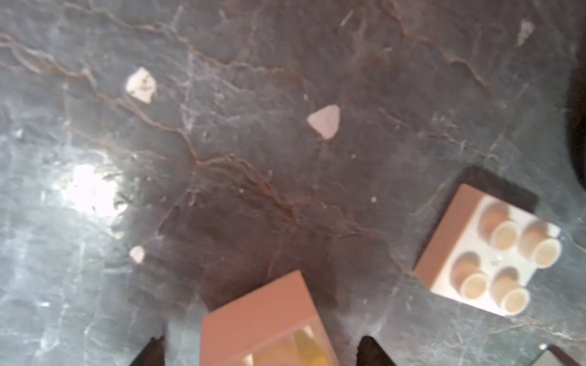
> Using depth, how far is point (505, 35) from point (76, 247)? Answer in cm.
12.9
> How far does the camera sit from point (304, 342)? Answer in cm.
8.0
> distance from point (110, 173) to point (352, 55)? Answer in cm.
6.9
> Is point (110, 173) set back farther from the camera than point (188, 343)? Return a boolean.
false
